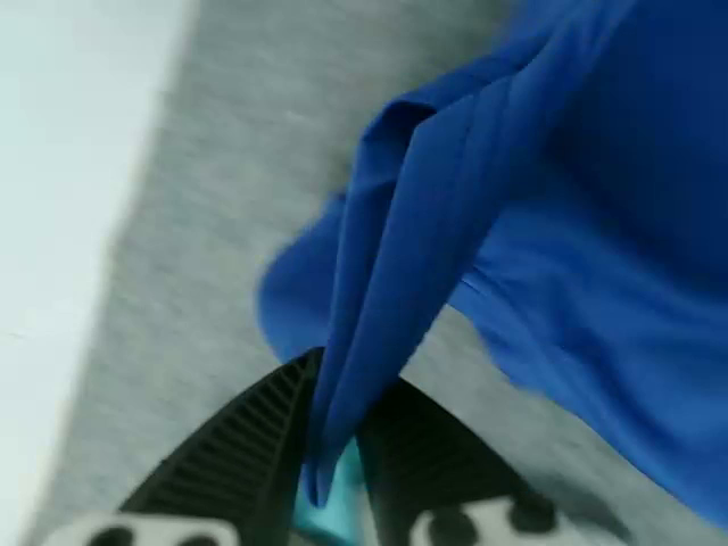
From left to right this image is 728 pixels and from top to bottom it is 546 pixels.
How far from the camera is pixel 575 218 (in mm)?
189

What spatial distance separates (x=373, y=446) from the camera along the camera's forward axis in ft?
0.331

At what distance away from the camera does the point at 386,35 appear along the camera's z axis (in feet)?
0.798

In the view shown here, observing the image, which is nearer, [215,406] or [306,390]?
[306,390]

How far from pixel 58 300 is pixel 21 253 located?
0.045 meters

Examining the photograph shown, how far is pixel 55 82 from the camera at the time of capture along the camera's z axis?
318 mm

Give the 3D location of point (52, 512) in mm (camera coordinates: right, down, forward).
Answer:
(-263, 203, 437)

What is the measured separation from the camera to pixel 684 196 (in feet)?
0.573

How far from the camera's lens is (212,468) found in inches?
3.54

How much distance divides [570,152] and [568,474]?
5.37 inches

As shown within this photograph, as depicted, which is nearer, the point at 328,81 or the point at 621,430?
the point at 621,430

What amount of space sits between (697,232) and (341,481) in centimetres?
16.8

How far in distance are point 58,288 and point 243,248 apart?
172 millimetres

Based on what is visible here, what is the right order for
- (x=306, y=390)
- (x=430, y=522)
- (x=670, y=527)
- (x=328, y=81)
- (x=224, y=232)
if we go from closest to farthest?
1. (x=430, y=522)
2. (x=306, y=390)
3. (x=670, y=527)
4. (x=328, y=81)
5. (x=224, y=232)

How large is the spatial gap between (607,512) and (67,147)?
1.208 ft

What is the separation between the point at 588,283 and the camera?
192 mm

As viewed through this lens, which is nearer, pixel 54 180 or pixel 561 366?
pixel 561 366

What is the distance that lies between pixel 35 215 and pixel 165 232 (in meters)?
0.093

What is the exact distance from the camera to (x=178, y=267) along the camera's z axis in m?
0.329

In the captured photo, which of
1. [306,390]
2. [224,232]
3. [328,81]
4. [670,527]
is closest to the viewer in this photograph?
[306,390]

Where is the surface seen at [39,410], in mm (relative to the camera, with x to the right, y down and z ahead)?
(-245, 103, 392)

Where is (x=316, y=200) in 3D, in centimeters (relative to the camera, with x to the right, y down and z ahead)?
(-2.4, -3.9, 27.2)

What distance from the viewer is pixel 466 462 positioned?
0.298 ft
